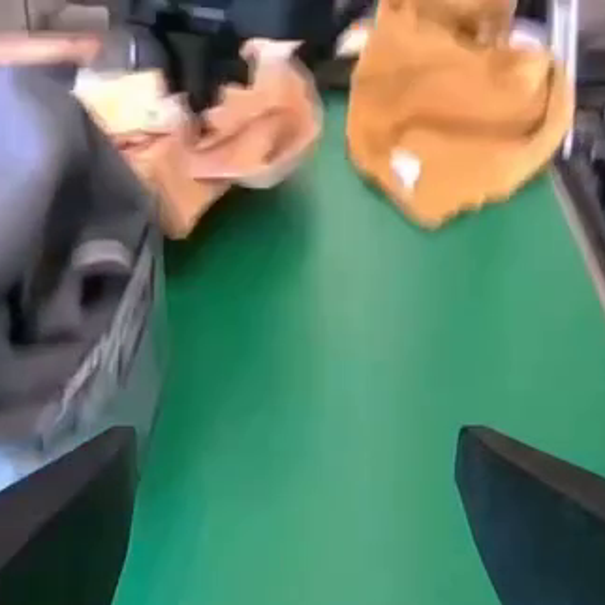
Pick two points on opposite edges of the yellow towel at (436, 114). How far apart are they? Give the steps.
True size ≈ 17.5 cm
Edge pixels: (350, 114), (572, 114)
Apparent size = 572 − 350 = 222 px
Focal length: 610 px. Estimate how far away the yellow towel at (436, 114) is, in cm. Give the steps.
Depth = focal length × true size / apparent size = 610 × 17.5 / 222 = 48.1 cm
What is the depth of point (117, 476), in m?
0.093
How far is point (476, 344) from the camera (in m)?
0.367
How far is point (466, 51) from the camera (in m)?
0.497
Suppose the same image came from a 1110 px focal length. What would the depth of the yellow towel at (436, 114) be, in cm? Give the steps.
Depth = focal length × true size / apparent size = 1110 × 17.5 / 222 = 87.5 cm
